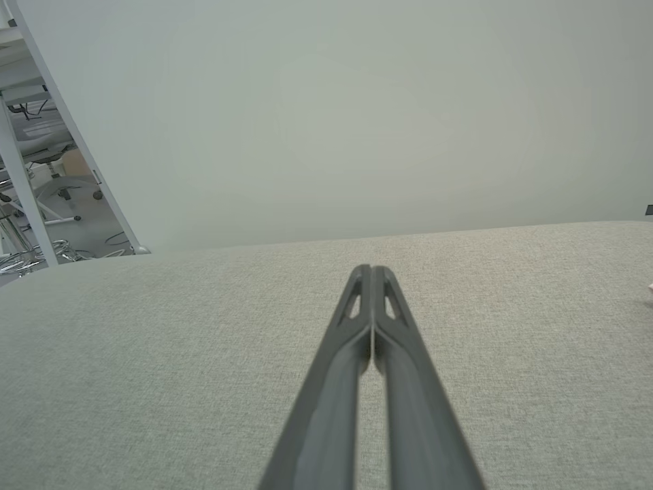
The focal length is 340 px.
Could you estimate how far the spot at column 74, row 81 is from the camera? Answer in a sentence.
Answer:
The spot at column 74, row 81 has a depth from the camera of 72.6 centimetres.
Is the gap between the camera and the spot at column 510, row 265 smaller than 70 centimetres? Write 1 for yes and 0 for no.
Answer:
1
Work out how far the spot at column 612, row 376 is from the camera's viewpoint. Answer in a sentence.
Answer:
The depth at the spot at column 612, row 376 is 21.0 centimetres.
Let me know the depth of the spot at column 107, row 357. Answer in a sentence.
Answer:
In this image, the depth of the spot at column 107, row 357 is roughly 34.0 centimetres.
